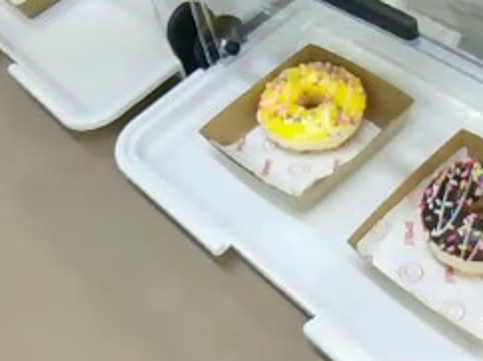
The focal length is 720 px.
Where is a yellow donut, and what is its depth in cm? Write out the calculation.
Pixel: (314, 100)
Edge pixels: (260, 106), (364, 106)
Size in pixels = 364 - 260 = 104 px
Physical size ≈ 9.0 cm
Distance from the camera = focal length × physical size / size in pixels = 720 × 9.0 / 104 = 62.3 cm
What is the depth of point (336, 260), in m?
0.547
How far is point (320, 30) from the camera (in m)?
0.699
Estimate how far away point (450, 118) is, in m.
0.594
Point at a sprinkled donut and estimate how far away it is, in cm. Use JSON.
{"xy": [482, 204], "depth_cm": 49.9}
